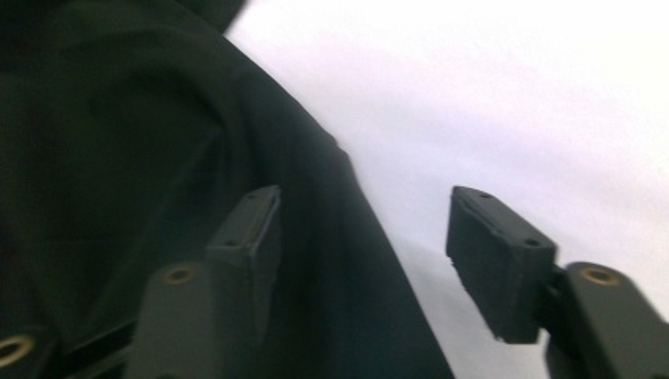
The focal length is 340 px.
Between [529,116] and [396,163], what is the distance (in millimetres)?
65

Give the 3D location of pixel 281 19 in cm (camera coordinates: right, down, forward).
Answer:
(-2.9, -9.6, 19.1)

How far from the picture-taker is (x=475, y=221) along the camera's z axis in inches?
3.38

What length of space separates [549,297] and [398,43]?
0.15m

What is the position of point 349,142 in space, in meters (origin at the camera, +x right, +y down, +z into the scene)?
(0.008, -0.022, 0.161)

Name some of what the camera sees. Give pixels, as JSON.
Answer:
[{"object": "black cloth", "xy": [119, 158]}]

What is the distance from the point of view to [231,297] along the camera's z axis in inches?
2.59

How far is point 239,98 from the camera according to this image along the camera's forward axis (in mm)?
175

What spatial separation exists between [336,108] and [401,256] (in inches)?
3.13

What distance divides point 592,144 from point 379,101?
95mm

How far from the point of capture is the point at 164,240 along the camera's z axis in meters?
0.15

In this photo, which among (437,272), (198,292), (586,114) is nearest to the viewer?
(198,292)

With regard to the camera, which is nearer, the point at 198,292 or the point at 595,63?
the point at 198,292

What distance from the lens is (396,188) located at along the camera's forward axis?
151 mm

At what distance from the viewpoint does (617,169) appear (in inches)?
5.60

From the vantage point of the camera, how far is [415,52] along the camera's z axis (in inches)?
7.00

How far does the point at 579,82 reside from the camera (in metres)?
0.16

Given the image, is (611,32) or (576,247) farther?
(611,32)
